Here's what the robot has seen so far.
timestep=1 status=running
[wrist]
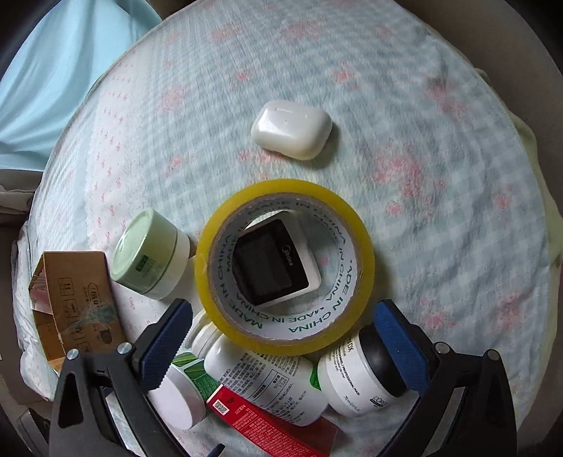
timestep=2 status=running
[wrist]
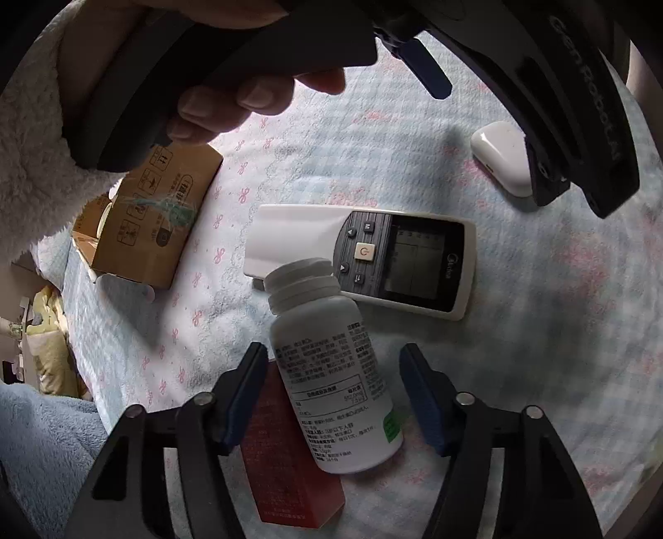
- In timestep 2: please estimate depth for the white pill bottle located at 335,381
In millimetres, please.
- 96mm.
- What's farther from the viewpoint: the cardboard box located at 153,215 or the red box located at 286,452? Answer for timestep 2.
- The cardboard box.
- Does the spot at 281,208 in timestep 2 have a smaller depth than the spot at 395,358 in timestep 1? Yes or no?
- No.
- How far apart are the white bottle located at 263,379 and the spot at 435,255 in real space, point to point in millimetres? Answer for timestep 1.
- 133mm.
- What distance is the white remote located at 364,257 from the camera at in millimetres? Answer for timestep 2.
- 138mm.
